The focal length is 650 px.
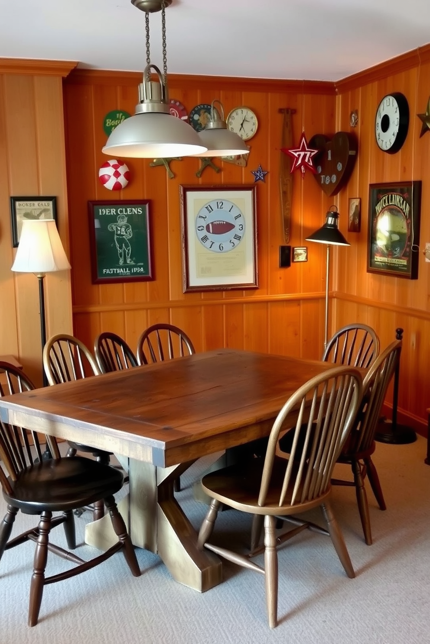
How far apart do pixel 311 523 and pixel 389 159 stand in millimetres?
2637

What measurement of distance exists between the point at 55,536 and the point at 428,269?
2633 millimetres

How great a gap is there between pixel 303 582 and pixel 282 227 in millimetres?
2895

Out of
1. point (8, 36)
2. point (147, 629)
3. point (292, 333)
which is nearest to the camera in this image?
point (147, 629)

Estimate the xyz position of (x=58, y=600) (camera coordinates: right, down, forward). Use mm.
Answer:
(-600, 1070, 2502)

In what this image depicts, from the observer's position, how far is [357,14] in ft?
10.5

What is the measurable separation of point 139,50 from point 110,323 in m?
1.81

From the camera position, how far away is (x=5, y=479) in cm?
238

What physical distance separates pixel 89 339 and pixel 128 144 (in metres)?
2.39

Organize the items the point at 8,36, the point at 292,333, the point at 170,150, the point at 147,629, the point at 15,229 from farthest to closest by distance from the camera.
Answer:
1. the point at 292,333
2. the point at 15,229
3. the point at 8,36
4. the point at 170,150
5. the point at 147,629

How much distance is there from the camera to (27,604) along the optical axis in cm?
247

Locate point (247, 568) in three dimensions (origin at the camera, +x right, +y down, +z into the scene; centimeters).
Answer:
(13, 98, 259)

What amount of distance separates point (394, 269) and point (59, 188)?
224 centimetres

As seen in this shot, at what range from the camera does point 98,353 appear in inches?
135

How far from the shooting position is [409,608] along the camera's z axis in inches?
95.1

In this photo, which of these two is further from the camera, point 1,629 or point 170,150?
point 170,150

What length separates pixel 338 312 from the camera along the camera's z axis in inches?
202

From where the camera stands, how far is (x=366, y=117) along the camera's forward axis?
4.56 m

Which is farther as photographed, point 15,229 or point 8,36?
point 15,229

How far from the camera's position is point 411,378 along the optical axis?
4.29 metres

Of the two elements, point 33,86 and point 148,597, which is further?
point 33,86

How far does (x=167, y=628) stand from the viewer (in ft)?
7.63

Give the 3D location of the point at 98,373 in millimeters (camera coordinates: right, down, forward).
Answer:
(-592, 261, 3316)
